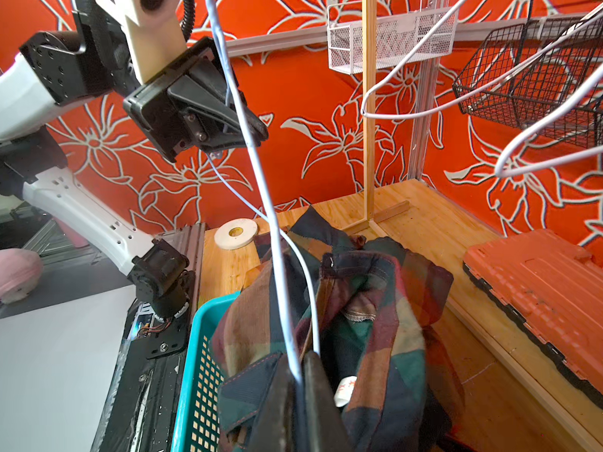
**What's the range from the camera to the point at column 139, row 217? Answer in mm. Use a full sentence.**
The range from the camera to the point at column 139, row 217 is 756 millimeters.

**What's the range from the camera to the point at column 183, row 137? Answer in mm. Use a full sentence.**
The range from the camera to the point at column 183, row 137 is 246 millimeters.

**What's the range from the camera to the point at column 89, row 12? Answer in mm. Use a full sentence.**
The range from the camera to the point at column 89, row 12 is 235 millimeters.

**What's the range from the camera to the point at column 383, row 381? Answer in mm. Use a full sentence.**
The range from the camera to the point at column 383, row 381 is 176 millimeters.

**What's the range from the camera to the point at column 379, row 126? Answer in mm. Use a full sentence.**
The range from the camera to the point at column 379, row 126 is 797 millimeters.

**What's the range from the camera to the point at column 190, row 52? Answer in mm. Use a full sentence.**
The range from the camera to the point at column 190, row 52 is 227 millimeters.

